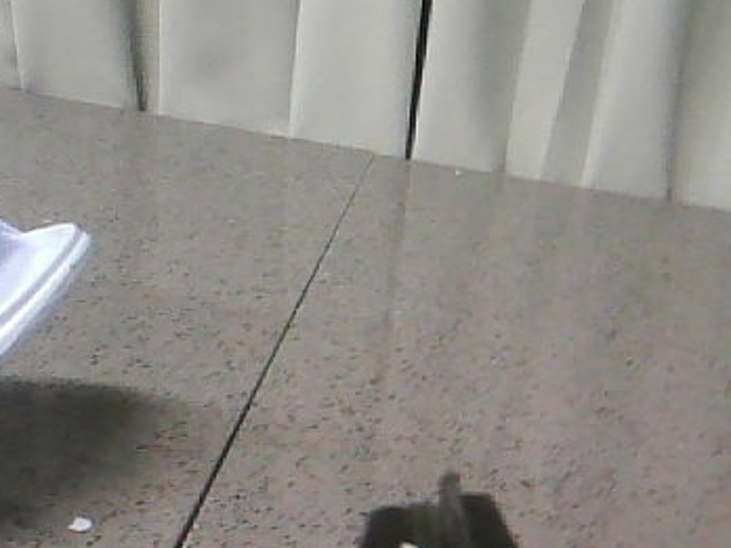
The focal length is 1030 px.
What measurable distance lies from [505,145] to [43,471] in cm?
44.0

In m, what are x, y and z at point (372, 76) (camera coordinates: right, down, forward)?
(0.005, -0.138, 0.727)

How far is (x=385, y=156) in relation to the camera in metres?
0.751

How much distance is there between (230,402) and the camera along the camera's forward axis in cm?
45.9

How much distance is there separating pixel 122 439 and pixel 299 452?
72mm

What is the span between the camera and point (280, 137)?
0.765m

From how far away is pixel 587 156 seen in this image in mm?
730

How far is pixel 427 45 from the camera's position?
2.353 feet

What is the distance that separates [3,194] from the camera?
2.064 ft

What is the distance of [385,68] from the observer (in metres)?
0.721

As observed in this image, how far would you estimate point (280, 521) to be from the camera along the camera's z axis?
39.1cm

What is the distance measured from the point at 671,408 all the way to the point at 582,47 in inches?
11.85

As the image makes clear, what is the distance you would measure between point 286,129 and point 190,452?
387 millimetres

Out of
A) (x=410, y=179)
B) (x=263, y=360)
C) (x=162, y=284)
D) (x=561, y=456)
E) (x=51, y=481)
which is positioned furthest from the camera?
(x=410, y=179)

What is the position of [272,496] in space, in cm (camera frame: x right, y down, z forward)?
(-3.6, 8.7, 40.3)

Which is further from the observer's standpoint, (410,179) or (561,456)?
(410,179)

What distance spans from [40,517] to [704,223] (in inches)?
19.19

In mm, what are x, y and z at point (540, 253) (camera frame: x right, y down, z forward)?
(108, -13, 630)

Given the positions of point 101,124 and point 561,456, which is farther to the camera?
point 101,124

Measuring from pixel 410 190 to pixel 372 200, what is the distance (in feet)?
0.112

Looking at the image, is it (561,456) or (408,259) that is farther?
(408,259)

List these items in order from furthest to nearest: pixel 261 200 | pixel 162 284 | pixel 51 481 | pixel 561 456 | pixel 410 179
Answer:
pixel 410 179
pixel 261 200
pixel 162 284
pixel 561 456
pixel 51 481

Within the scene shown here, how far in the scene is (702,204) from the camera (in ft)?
2.407
